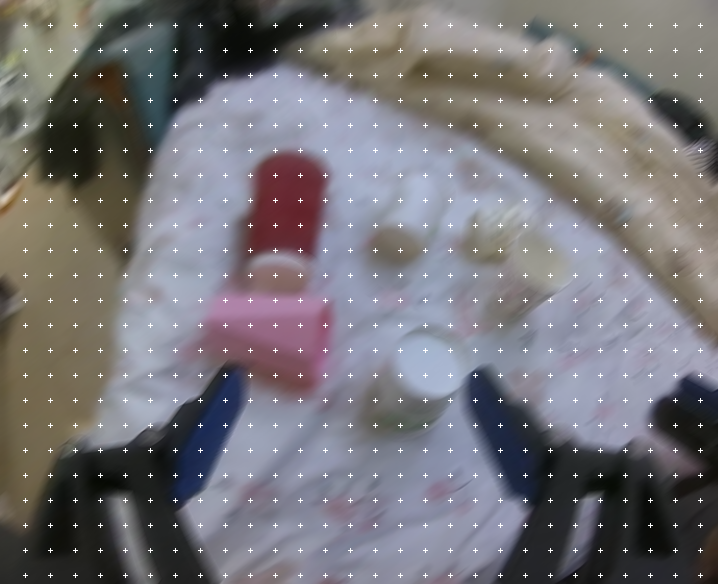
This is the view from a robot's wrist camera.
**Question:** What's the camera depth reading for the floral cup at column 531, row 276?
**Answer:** 11 inches

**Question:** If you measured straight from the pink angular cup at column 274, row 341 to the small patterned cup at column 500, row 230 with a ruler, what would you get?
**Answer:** 10 inches

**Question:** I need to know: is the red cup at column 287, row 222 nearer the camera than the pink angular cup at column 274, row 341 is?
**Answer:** no

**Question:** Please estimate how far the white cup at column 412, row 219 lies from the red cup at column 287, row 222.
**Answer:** 5 inches

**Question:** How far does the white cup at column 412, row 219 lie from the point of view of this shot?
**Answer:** 12 inches

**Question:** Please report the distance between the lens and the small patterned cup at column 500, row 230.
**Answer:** 13 inches

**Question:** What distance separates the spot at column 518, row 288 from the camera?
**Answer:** 11 inches

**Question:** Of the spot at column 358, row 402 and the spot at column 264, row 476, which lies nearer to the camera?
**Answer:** the spot at column 264, row 476

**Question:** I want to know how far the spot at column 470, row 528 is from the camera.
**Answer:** 7 inches

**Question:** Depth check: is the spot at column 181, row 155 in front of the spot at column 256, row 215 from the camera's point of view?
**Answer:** no

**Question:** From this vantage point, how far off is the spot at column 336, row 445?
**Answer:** 9 inches

